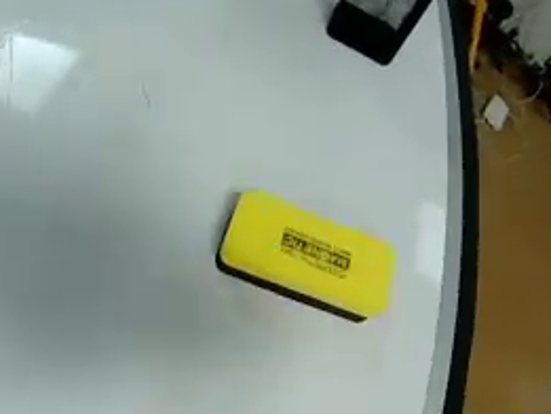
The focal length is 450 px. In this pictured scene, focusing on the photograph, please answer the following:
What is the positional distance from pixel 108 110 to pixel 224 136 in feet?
0.282

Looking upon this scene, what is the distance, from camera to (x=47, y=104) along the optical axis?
0.283 metres

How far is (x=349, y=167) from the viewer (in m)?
0.344

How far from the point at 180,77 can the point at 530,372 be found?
1556mm

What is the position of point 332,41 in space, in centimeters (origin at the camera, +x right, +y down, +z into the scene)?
(6.0, -16.3, 41.8)

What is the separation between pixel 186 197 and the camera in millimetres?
285

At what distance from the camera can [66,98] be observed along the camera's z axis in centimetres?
29.0

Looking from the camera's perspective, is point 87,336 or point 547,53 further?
point 547,53

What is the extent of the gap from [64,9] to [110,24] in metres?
0.048

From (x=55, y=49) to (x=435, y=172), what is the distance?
336 mm

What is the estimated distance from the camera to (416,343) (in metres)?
0.293

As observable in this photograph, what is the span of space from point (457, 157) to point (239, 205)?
24.2 centimetres

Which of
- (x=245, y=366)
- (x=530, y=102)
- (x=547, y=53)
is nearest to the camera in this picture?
(x=245, y=366)

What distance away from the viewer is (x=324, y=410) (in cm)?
25.0

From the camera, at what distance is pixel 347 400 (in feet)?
0.844

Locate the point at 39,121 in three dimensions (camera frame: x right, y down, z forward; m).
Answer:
(-0.162, -0.062, 0.275)

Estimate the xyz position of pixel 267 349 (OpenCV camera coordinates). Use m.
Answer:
(-0.004, 0.085, 0.256)

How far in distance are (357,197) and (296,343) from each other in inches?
4.86

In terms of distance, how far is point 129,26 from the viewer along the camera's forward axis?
34.4cm

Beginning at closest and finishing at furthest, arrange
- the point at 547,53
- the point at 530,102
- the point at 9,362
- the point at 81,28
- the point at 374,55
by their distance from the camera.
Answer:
the point at 9,362 → the point at 81,28 → the point at 374,55 → the point at 530,102 → the point at 547,53

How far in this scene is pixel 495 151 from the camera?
1.782m

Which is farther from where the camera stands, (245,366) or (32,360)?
(245,366)

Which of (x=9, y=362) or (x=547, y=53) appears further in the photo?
(x=547, y=53)
